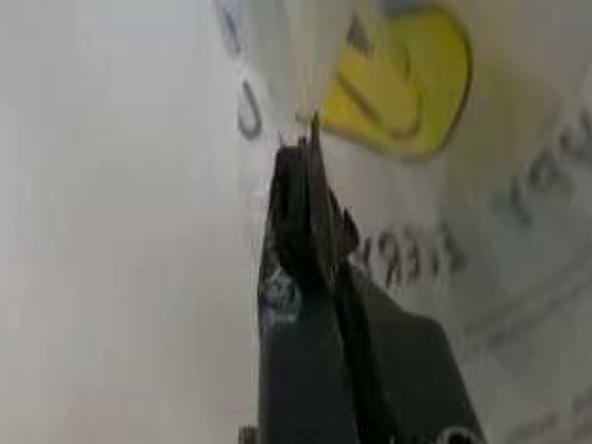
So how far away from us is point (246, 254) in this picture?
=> Around 0.528 m.
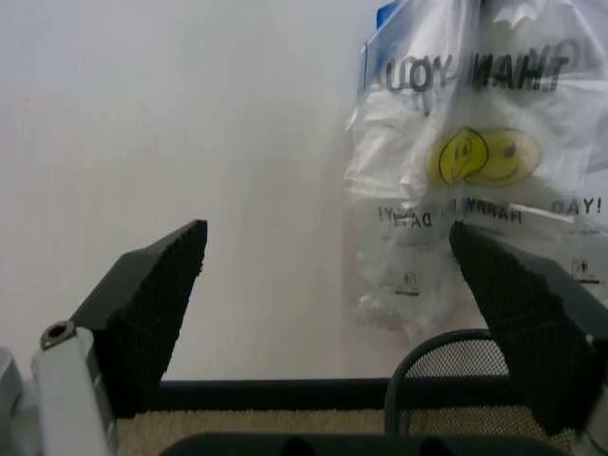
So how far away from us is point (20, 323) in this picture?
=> Around 0.546 m.
